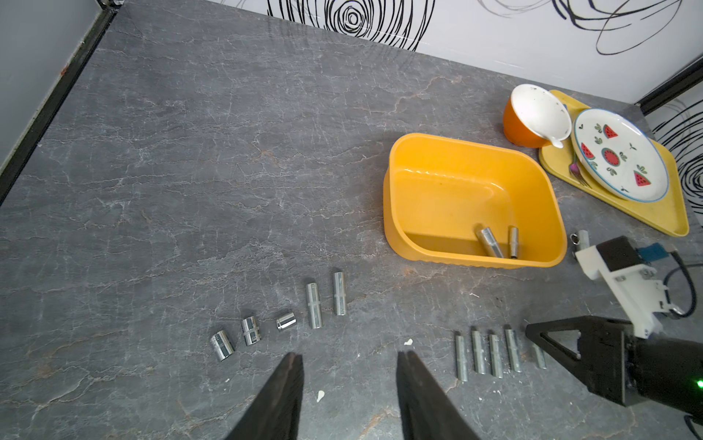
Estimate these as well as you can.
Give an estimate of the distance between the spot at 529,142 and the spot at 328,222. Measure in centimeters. around 37.8 cm
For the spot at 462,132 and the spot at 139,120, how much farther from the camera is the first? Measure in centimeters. around 11.4 cm
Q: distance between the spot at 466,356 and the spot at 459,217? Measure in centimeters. around 18.1 cm
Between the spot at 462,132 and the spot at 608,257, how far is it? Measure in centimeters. around 27.8 cm
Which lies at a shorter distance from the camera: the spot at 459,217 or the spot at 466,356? the spot at 466,356
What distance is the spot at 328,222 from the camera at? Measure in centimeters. around 34.0 cm
